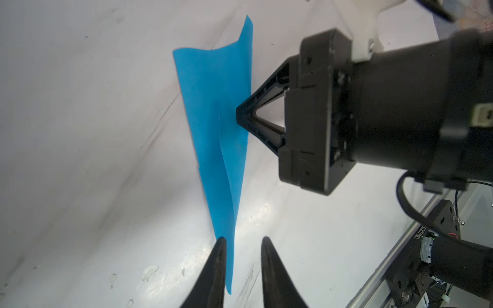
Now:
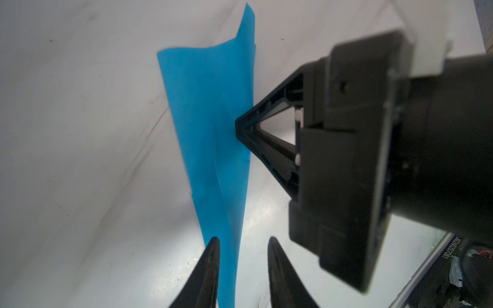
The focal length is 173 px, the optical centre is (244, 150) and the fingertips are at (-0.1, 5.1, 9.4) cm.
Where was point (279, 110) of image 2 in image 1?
[272, 96]
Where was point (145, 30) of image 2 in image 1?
[162, 33]
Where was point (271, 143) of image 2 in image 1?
[266, 125]
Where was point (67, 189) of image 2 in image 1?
[93, 158]
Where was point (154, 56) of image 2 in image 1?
[170, 53]
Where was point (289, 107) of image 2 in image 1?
[280, 94]
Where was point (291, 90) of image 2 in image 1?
[281, 77]
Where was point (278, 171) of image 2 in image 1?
[272, 142]
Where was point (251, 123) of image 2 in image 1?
[250, 108]
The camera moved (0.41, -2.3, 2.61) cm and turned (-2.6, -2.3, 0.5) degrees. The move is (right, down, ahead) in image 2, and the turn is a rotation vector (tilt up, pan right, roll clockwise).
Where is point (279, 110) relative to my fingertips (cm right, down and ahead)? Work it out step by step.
Same point in image 1: (272, 96)
Lens distortion: small, but non-square pixels can throw off triangulation
Depth ≈ 9.5 cm
Right of the camera = (x − centre x) × depth / focal length = (279 − 244) × 9.5 / 173 = 1.9 cm
Down from the camera = (y − centre y) × depth / focal length = (110 − 150) × 9.5 / 173 = -2.2 cm
From the fingertips = (right, down, depth) − fingertips = (1.9, -2.2, 9.5) − (-0.1, 5.1, 9.4) = (2.0, -7.3, 0.1) cm
If I closed now, would that point be between the fingertips? no
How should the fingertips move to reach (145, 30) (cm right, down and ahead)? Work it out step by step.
Same point in image 1: (162, 33)
Lens distortion: small
Without the rotation = (162, 33) rotated by (2.6, 2.3, -0.5) degrees = (167, 24)
Parallax in x = 167 − 145 = 22 px
Pixels from centre = 167 − 244 = -77 px
Depth = (focal length × move right − pixels from centre × move ahead) / parallax = (173 × 0.41 − (-77) × 2.61) / 22 = (70.93 − (-200.97)) / 22 = 271.9 / 22 = 12.4 cm
Right of the camera ≈ -7.1 cm
Down from the camera ≈ -8.1 cm
From the fingertips = (right, down, depth) − fingertips = (-7.1, -8.1, 12.4) − (-0.1, 5.1, 9.4) = (-7.0, -13.2, 3.0) cm
If I closed now, would that point be between the fingertips? no
